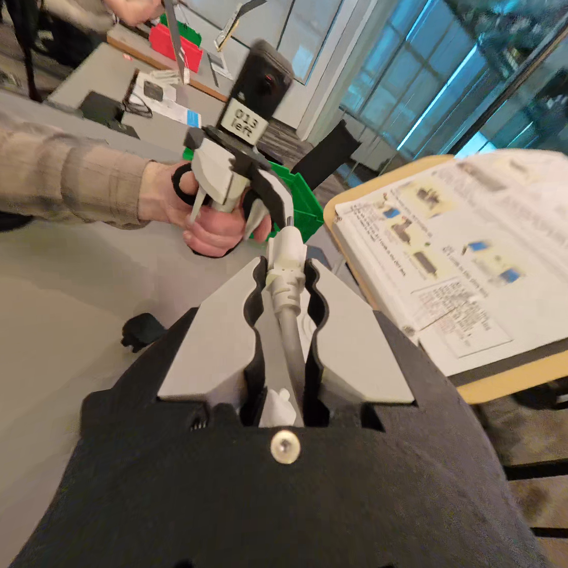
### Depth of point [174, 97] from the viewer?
121.2 cm

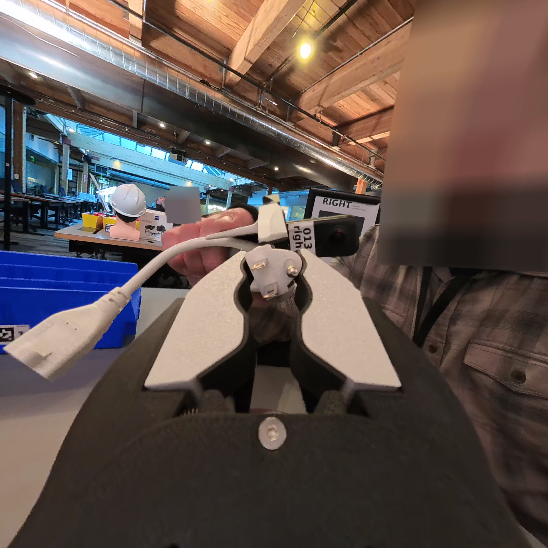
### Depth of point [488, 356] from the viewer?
28.8 cm

